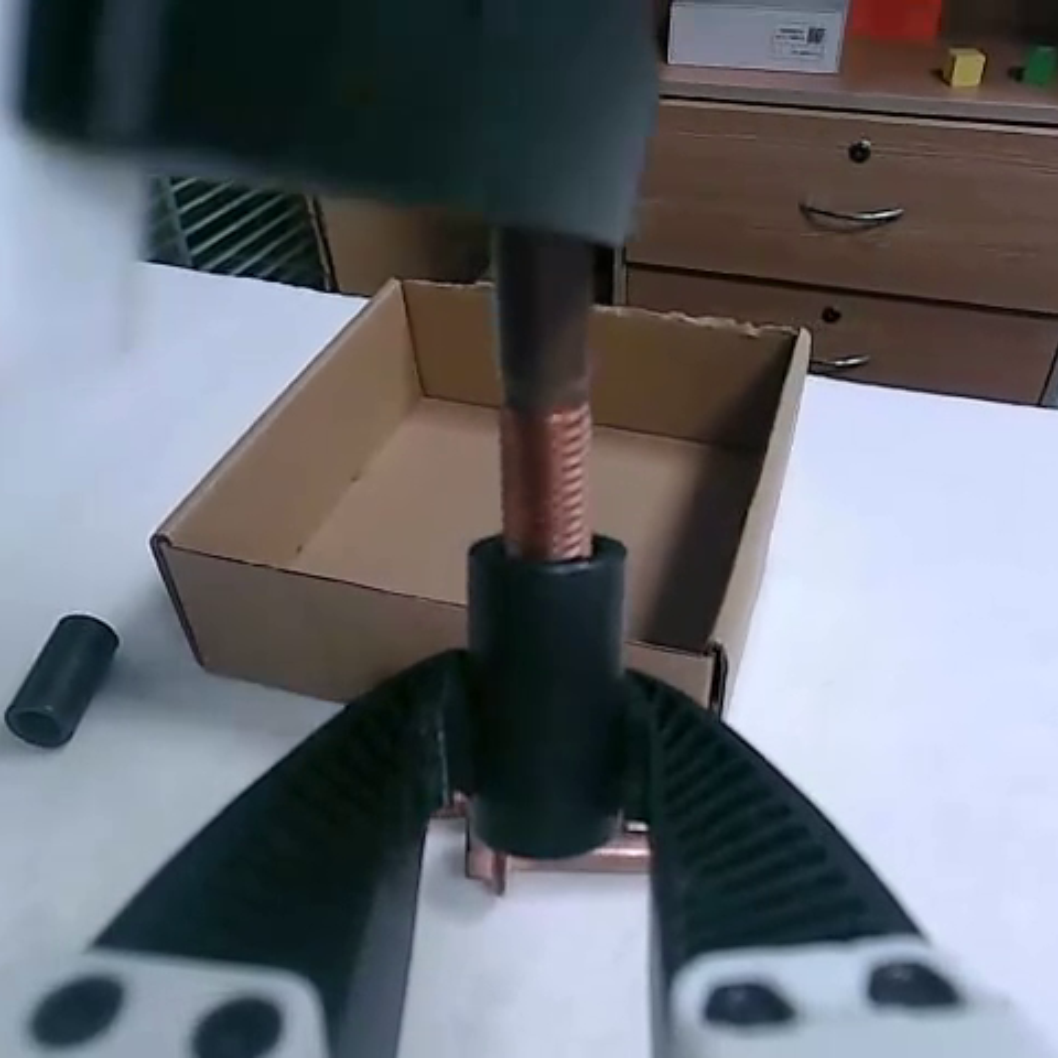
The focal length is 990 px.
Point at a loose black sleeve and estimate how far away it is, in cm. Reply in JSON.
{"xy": [60, 682], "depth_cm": 27.4}
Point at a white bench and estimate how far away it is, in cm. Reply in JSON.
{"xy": [995, 664], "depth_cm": 30.0}
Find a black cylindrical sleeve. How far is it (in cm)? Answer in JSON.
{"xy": [547, 686], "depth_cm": 11.5}
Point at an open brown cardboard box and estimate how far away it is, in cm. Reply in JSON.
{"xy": [292, 598], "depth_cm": 26.1}
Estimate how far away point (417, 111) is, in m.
0.080
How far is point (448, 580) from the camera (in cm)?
33.2
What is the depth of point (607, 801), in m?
0.125
